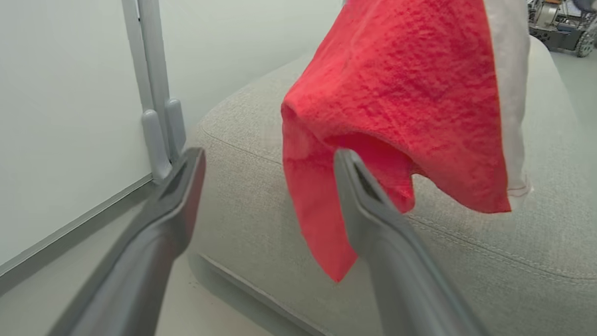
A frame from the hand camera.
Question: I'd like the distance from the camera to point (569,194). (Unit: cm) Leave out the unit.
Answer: 37.1

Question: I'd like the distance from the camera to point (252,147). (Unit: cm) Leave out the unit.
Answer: 40.7

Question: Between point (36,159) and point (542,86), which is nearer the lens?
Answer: point (36,159)

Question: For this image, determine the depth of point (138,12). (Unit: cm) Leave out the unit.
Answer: 58.2

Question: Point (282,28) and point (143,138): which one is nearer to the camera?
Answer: point (143,138)

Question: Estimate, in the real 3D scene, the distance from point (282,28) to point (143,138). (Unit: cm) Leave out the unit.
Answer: 57.2

